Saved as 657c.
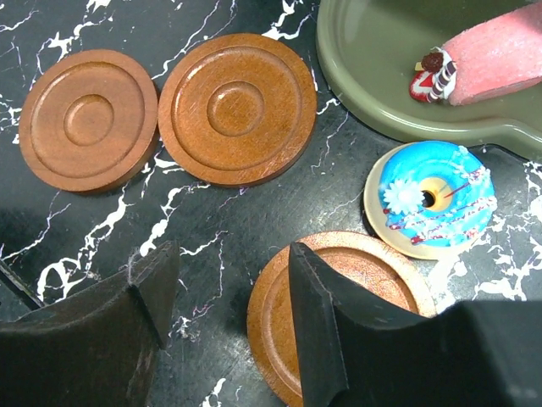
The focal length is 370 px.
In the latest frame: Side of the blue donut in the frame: right.
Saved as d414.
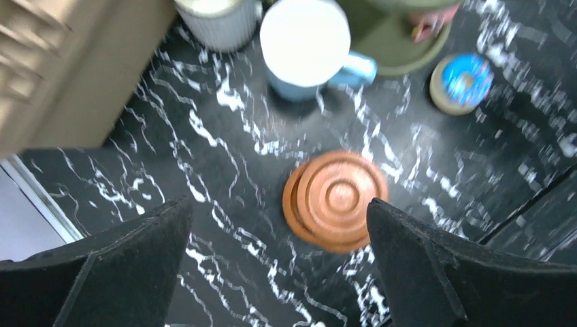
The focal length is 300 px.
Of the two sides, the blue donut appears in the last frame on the right.
